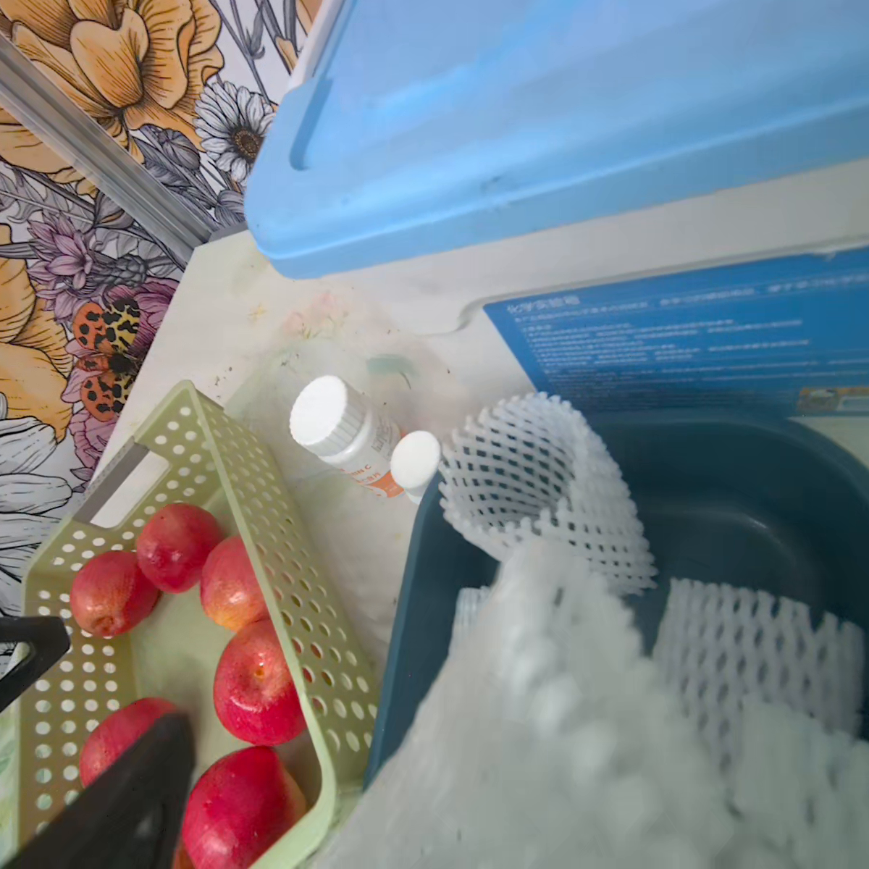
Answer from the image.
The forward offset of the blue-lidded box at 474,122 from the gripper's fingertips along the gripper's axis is 0.082 m.
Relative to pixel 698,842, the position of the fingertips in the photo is higher.
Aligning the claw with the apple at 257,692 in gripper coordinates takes 0.074 m left and 0.128 m down.
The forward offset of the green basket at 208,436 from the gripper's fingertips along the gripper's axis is 0.225 m.
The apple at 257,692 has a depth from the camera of 0.253 m.
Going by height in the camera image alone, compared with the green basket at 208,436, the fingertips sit lower.
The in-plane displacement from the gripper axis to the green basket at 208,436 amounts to 0.125 m left and 0.044 m down.
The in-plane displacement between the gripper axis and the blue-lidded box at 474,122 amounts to 0.018 m right and 0.103 m up.
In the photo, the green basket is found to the left of the gripper.
